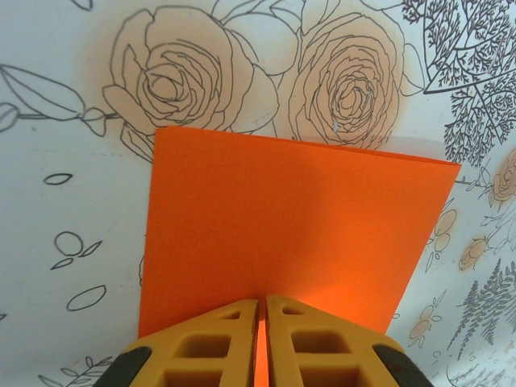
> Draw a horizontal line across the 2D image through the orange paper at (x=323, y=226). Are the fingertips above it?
no
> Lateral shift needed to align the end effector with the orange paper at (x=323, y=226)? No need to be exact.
0.02 m to the right
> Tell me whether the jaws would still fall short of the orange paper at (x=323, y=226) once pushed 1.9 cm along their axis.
no
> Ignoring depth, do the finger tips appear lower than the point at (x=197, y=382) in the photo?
no
